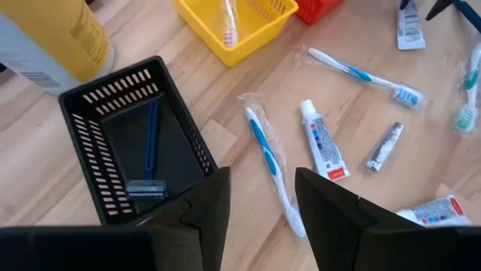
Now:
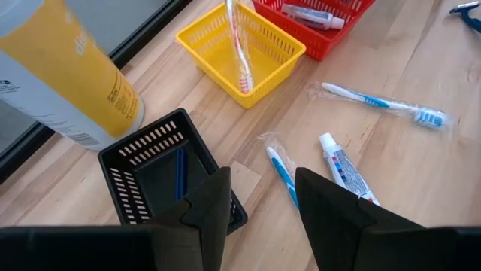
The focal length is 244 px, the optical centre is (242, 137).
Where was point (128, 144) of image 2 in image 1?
[95, 90]
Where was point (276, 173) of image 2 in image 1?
[253, 135]
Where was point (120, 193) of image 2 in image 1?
[84, 143]
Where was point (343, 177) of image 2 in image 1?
[318, 144]
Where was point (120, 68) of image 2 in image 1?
[89, 3]
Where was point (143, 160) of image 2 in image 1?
[111, 110]
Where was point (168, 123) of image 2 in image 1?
[142, 71]
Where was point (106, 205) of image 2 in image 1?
[67, 155]
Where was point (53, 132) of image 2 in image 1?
[4, 68]
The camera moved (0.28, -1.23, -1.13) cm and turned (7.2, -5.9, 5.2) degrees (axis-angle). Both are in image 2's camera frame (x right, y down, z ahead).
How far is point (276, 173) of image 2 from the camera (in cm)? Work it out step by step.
Match in image 1: (253, 135)
Lens distortion: small
With the camera's turn undone = (253, 135) rotated by (-7.2, 5.9, -5.2) degrees = (280, 164)
Shift in y = 164 - 173 = -9 px, too small to triangulate
Depth ≈ 30.7 cm
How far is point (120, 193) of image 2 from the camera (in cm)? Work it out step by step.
Match in image 1: (84, 143)
Lens distortion: small
With the camera's turn undone = (84, 143) rotated by (-7.2, 5.9, -5.2) degrees = (118, 185)
Shift in y = 185 - 193 = -8 px, too small to triangulate
Depth ≈ 26.5 cm
